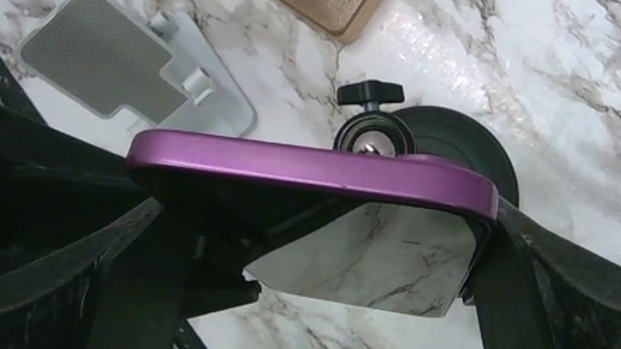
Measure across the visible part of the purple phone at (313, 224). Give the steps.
True size ≈ 7.1 cm
Endpoints: (172, 210), (484, 241)
Size in the image = sqrt((484 - 172)^2 + (241 - 210)^2) = 314 px
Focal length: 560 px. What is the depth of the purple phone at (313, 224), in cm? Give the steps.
Distance from the camera = focal length * true size / size in the image = 560 * 7.1 / 314 = 12.7 cm
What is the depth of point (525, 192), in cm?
33.5
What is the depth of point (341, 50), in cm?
38.2
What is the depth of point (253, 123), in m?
0.394
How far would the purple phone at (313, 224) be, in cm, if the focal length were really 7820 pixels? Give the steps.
Distance from the camera = focal length * true size / size in the image = 7820 * 7.1 / 314 = 176.8 cm
